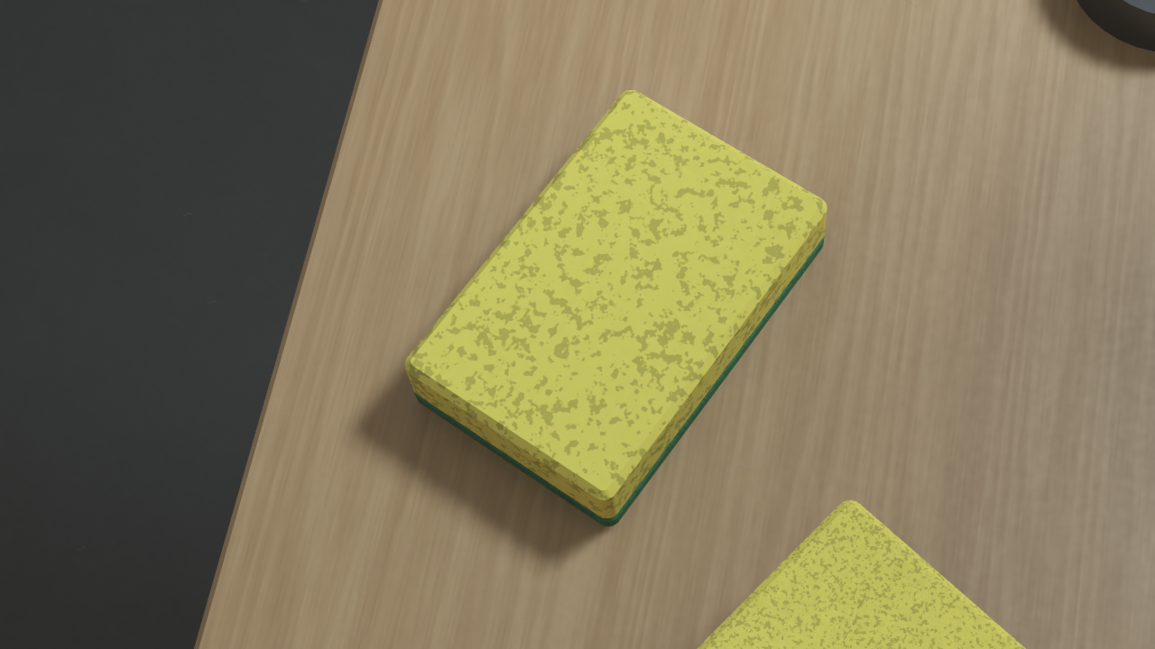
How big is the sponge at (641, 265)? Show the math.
Physical size ~ 11.2 cm
Opposite edges: (500, 456), (731, 146)
Size in the image = sqrt((731 - 500)**2 + (456 - 146)**2) = 387 px
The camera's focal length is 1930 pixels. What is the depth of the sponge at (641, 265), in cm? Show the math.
Depth = focal length * physical size / size in the image = 1930 * 11.2 / 387 = 55.9 cm
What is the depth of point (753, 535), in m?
0.533
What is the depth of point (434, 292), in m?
0.572
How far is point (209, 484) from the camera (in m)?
1.480
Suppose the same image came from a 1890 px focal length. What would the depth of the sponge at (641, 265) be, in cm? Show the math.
Depth = focal length * physical size / size in the image = 1890 * 11.2 / 387 = 54.7 cm
